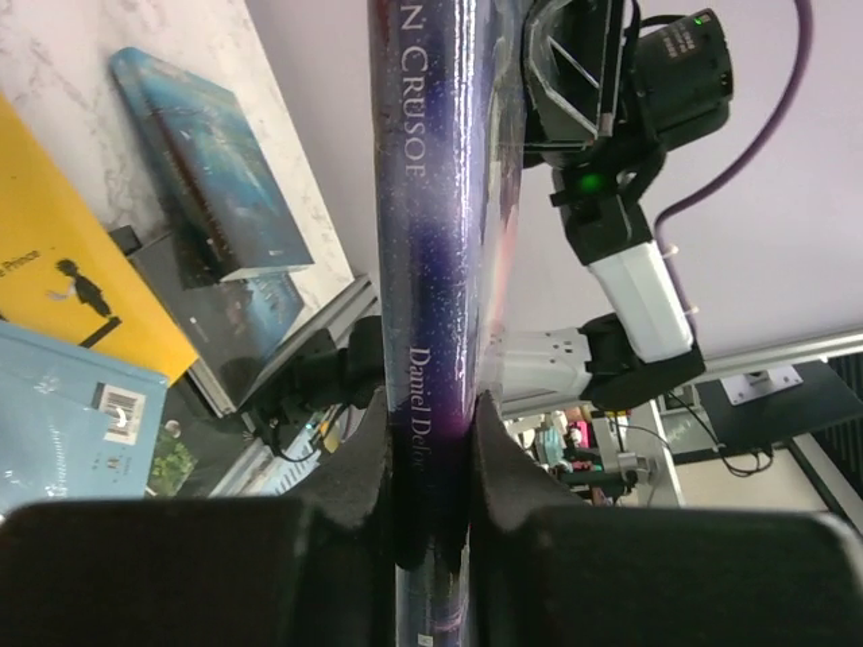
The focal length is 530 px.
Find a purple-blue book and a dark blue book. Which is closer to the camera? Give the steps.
Purple-blue book: at (448, 95), depth ≈ 7.7 cm
Dark blue book: at (205, 155), depth ≈ 48.8 cm
Compare the depths: 7.7 < 48.8
Closer: purple-blue book
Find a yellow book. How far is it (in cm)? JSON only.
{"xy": [70, 286], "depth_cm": 32.5}
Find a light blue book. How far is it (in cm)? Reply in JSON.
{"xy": [78, 410], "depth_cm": 30.4}
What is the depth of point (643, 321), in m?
0.487
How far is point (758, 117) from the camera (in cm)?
70.4
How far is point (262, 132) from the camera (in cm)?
67.8
